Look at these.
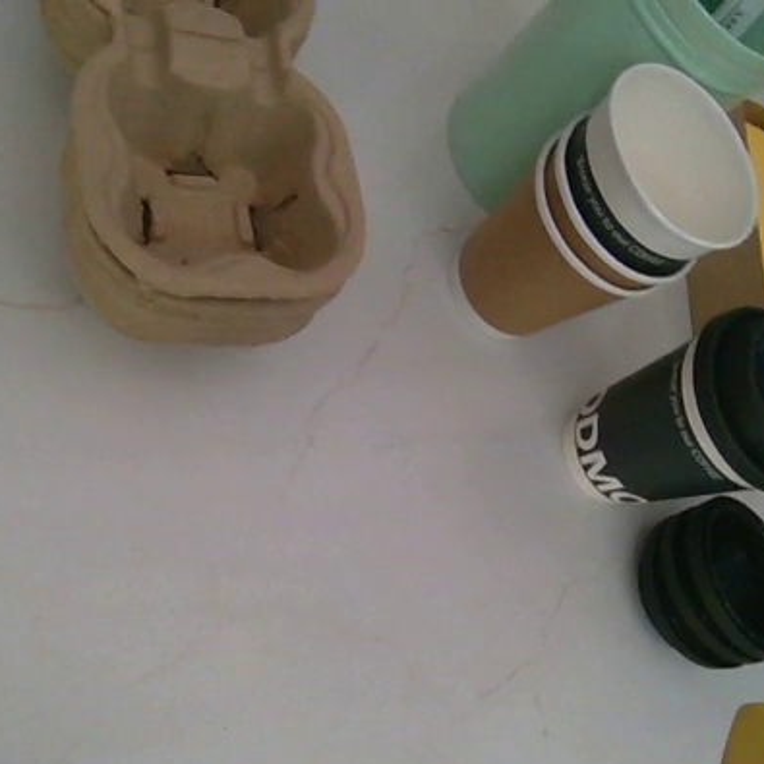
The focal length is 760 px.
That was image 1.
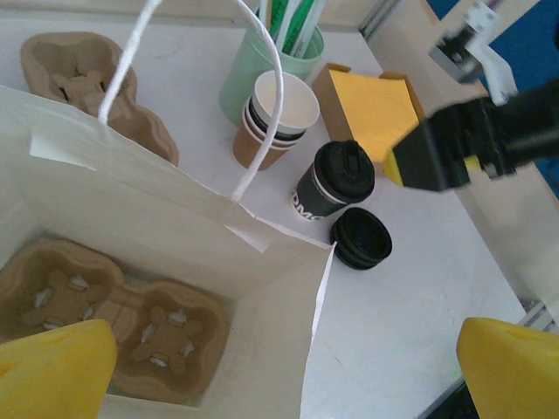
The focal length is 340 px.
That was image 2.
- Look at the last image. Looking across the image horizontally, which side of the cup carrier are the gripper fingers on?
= right
